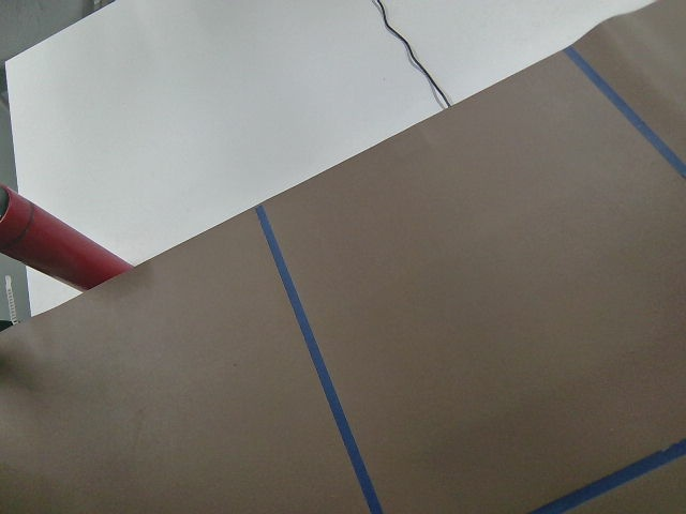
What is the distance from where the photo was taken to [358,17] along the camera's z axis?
819 millimetres

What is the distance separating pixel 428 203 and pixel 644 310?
0.226 m

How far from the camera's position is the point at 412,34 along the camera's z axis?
777 mm

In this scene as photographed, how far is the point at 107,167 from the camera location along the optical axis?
826 millimetres

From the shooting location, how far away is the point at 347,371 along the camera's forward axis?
0.484m

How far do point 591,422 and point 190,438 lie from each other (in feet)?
1.212

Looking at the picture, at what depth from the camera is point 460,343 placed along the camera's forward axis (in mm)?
469

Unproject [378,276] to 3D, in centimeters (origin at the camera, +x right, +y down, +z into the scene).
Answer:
(3.7, 1.8, 51.6)

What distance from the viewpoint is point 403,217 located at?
537 millimetres

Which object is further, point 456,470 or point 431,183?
point 431,183

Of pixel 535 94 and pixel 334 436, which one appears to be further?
pixel 535 94

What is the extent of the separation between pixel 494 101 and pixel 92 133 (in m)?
0.681

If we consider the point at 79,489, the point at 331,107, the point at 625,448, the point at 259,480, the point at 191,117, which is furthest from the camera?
the point at 191,117

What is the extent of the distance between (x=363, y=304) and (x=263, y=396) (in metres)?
0.135

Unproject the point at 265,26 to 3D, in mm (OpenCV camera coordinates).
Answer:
(-136, -408, 869)

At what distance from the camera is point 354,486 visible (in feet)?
1.444

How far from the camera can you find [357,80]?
76.6 cm

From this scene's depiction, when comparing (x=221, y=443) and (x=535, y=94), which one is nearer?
(x=221, y=443)

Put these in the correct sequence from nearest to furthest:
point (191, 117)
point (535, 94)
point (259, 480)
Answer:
1. point (259, 480)
2. point (535, 94)
3. point (191, 117)

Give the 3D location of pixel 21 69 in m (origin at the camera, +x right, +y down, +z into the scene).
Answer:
(-0.644, -0.383, 0.992)

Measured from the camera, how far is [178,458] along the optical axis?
48.7cm

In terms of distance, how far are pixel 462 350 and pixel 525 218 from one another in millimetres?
150

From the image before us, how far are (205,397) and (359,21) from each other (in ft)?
2.081
